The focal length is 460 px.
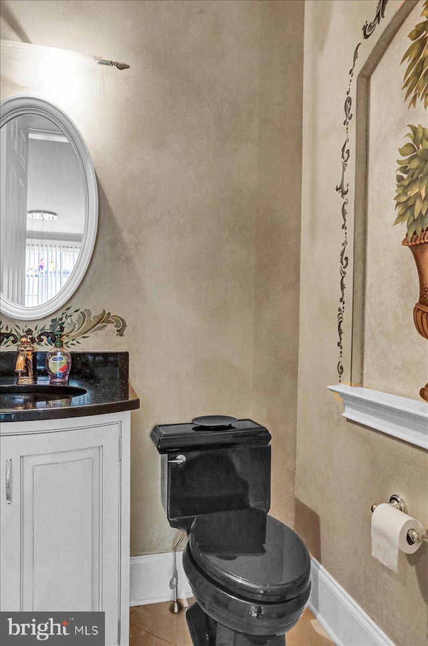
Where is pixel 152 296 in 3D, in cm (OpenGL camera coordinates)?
(-26, 11, -197)

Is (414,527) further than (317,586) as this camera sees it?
No

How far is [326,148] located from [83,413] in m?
1.32

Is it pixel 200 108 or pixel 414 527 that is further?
pixel 200 108

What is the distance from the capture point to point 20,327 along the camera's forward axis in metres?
1.81

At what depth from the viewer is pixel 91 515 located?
53.6 inches

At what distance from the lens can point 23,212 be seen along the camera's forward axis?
5.89ft

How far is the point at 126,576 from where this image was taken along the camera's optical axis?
56.3 inches

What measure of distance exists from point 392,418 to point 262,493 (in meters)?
0.62

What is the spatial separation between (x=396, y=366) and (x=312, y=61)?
132cm

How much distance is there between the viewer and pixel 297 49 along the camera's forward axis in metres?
1.99

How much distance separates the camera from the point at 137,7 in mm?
1917

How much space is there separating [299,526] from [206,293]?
107 centimetres

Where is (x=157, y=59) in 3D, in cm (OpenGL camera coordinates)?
(-24, 111, -195)

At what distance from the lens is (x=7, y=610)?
1.27 m

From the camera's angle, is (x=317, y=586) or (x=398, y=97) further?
(x=317, y=586)

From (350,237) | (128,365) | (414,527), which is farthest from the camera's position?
(128,365)

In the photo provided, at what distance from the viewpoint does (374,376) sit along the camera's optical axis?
1.51 m

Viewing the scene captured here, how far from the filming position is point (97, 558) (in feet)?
4.53

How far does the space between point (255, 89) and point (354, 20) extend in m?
0.58

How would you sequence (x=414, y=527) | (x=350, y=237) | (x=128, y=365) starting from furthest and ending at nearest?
(x=128, y=365)
(x=350, y=237)
(x=414, y=527)

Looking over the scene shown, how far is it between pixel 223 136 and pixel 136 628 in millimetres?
2025

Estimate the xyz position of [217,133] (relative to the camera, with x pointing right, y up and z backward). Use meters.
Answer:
(0.01, 0.83, -2.03)
